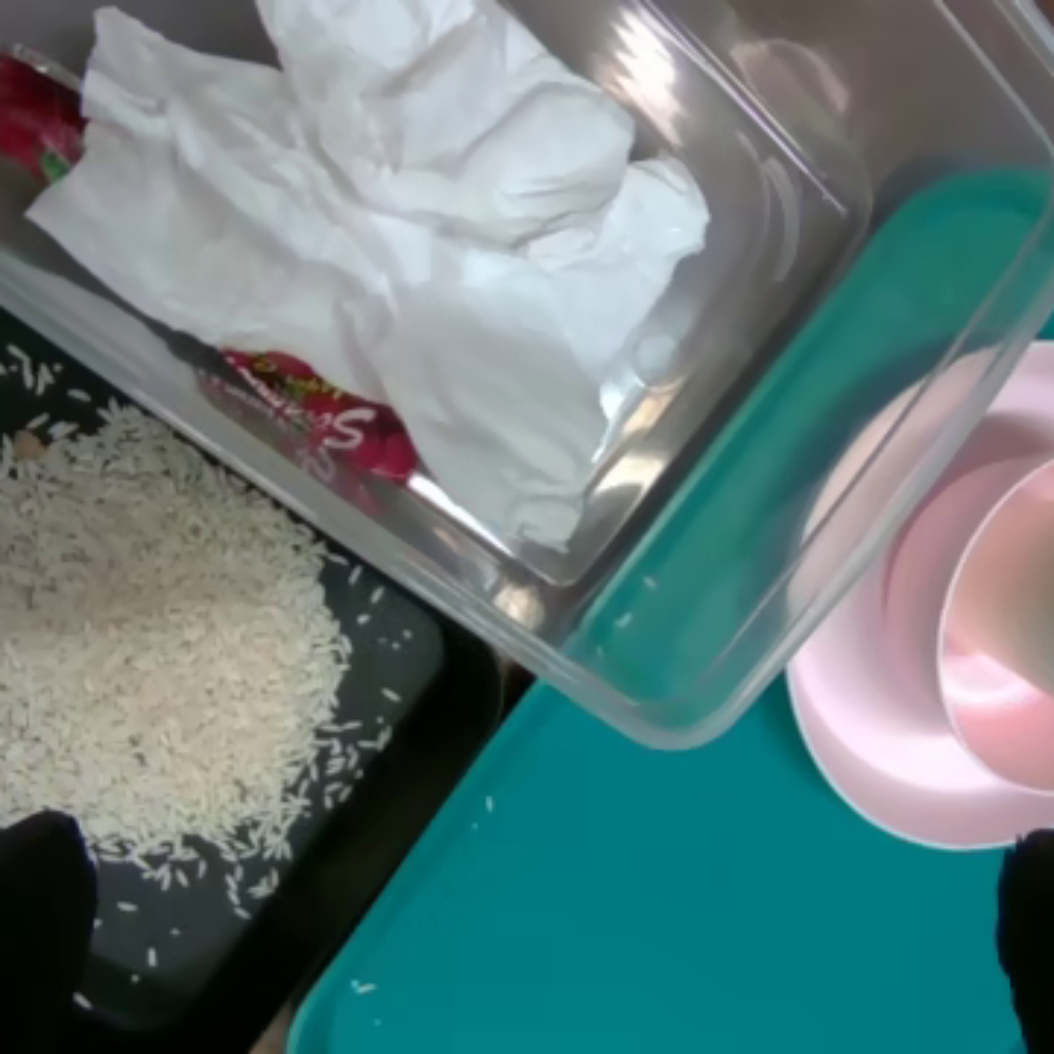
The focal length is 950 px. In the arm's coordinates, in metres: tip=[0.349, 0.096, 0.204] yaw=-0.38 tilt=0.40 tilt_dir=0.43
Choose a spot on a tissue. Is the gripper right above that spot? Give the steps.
Tissue: at (382, 209)
Where the gripper would land: (394, 590)
Error right in the picture ≈ 0.002 m
Error up in the picture ≈ 0.086 m
Picture right, in the arm's axes = (cos(yaw), sin(yaw)) = (cos(-0.38), sin(-0.38)) = (0.929, -0.371)
Picture up, in the arm's axes = (-sin(yaw), cos(yaw)) = (0.371, 0.929)
Move = error right × picture right + error up × picture up = 0.002 × (0.929, -0.371) + 0.086 × (0.371, 0.929) = (0.034, 0.079) m
Target = tip + move = (0.349, 0.096) + (0.034, 0.079) = (0.383, 0.175) m
Length of the move = √(0.034² + 0.079²) = 0.086 m
Lined up (within 0.02 m)? 0.086 ≥ 0.02, so no
